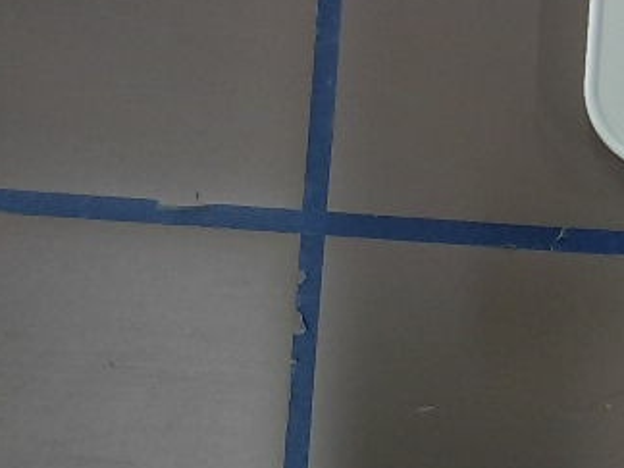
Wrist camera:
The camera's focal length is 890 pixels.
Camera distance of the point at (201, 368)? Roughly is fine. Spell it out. Thirty-seven centimetres
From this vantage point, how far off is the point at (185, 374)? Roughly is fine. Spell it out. Thirty-seven centimetres
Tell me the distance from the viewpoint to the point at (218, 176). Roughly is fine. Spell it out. Thirty-seven centimetres
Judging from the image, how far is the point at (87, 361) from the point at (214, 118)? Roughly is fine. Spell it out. Eleven centimetres
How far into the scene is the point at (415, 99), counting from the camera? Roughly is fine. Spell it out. Thirty-six centimetres
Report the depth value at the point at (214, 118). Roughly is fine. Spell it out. Thirty-seven centimetres
